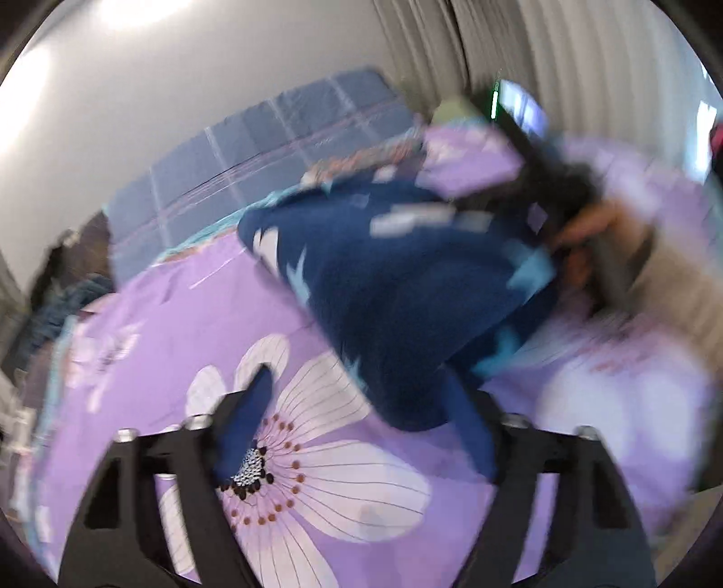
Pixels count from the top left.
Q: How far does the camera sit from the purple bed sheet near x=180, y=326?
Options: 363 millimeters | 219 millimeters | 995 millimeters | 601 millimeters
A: 363 millimeters
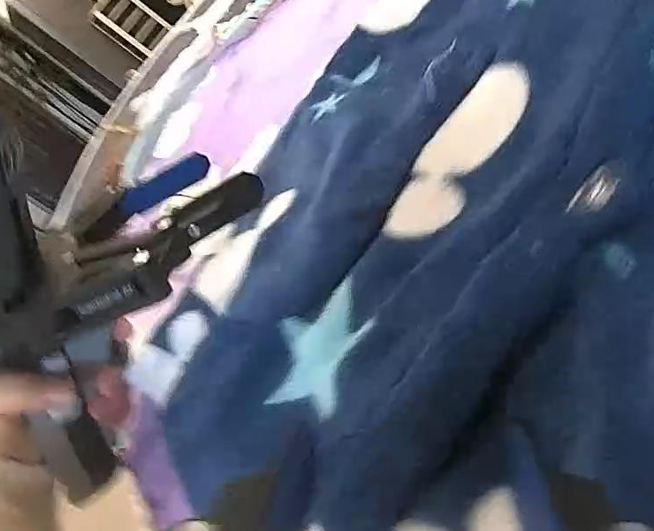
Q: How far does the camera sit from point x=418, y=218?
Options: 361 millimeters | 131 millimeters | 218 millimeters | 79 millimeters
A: 218 millimeters
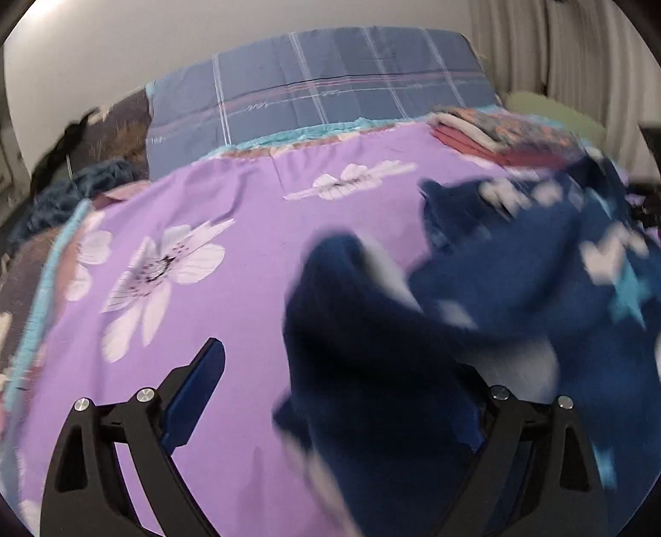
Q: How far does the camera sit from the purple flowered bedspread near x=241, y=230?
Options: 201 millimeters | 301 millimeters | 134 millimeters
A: 301 millimeters
